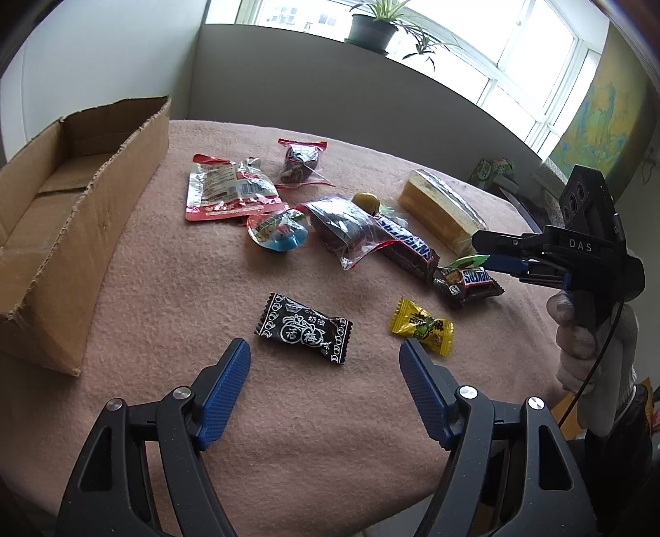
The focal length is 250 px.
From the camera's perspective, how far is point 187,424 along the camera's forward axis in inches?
2.39

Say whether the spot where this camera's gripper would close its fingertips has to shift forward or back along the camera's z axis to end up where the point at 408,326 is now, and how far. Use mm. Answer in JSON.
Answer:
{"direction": "forward", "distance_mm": 28}

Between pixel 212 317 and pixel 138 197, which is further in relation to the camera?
pixel 138 197

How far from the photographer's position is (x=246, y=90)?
58.6 centimetres

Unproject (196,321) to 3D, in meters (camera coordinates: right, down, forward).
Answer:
(-0.070, 0.025, 0.123)

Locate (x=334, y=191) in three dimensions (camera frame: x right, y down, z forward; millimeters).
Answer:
(10, -85, 252)

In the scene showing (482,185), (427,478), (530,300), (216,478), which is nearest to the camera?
(216,478)

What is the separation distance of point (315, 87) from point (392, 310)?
740 millimetres

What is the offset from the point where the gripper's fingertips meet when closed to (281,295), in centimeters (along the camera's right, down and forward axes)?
(-2.5, -2.3, 1.5)

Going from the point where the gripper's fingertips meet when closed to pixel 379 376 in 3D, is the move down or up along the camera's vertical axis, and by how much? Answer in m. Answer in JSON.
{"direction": "down", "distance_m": 0.024}

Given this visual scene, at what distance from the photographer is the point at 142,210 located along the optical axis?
159mm

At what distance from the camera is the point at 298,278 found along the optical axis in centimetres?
16.3

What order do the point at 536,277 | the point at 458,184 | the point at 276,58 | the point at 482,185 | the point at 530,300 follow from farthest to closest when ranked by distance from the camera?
the point at 482,185
the point at 276,58
the point at 458,184
the point at 530,300
the point at 536,277

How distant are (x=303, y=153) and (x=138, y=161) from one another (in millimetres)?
154

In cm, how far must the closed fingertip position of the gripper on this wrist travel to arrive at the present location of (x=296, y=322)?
1.8

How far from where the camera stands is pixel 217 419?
7.1 centimetres

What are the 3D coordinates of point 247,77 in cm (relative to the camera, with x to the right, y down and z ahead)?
(-22.8, -57.8, 55.2)

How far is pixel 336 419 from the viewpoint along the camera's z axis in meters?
0.112

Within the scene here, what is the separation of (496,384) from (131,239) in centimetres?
29.3

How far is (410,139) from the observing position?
78.2 cm

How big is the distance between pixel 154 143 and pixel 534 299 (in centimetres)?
45.9

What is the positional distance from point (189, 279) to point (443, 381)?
0.142 metres

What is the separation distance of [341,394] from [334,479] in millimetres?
47

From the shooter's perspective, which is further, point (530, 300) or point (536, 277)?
point (530, 300)

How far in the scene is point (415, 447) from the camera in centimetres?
11.0

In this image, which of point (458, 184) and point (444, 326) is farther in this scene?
point (458, 184)

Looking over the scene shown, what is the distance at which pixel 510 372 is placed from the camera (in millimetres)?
163
